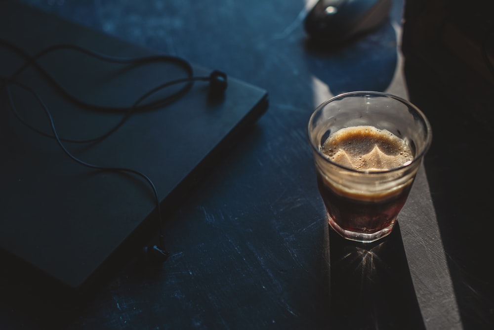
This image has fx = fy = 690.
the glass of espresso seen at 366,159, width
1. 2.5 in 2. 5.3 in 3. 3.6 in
1

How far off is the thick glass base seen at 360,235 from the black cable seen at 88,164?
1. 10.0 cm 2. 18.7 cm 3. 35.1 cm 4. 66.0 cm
2

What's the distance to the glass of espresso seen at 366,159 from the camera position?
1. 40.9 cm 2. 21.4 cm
1

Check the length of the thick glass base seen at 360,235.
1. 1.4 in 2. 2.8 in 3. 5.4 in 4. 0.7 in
1

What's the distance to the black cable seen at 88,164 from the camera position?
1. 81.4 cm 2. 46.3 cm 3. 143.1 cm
2

